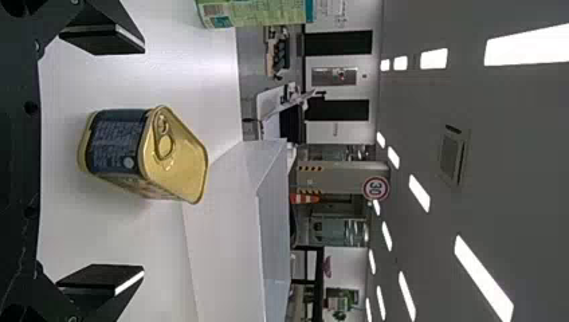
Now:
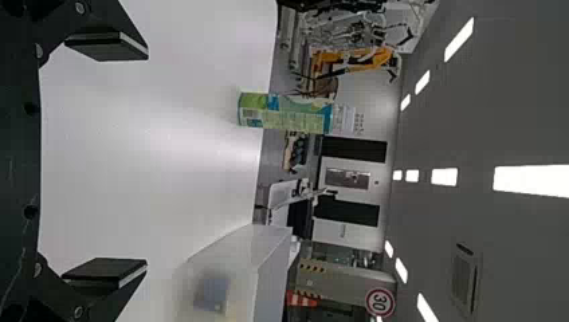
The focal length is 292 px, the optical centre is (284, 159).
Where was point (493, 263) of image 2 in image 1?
[479, 138]
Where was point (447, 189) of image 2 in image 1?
[437, 73]
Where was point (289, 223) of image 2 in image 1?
[282, 131]
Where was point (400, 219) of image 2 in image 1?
[390, 109]
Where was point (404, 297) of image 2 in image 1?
[397, 180]
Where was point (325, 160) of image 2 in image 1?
[309, 60]
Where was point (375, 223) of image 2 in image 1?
[365, 117]
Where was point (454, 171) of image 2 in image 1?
[443, 52]
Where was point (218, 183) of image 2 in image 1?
[193, 103]
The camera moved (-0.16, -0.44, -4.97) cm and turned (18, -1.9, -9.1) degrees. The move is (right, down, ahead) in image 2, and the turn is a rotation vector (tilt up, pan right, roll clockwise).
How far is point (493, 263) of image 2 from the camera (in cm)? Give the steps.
Same point in image 1: (479, 138)
Lens distortion: small
With the camera's turn undone = (479, 138) rotated by (-18, 1.9, 9.1) degrees = (496, 266)
Shift in x = 496 - 493 = 3 px, too small to triangulate
Estimated depth ~ 321.1 cm
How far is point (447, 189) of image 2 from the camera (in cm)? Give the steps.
Same point in image 1: (437, 73)
Lens distortion: small
With the camera's turn undone = (437, 73) rotated by (-18, 1.9, 9.1) degrees = (449, 192)
Shift in y = 192 - 189 = 3 px, too small to triangulate
Estimated depth ~ 471.3 cm
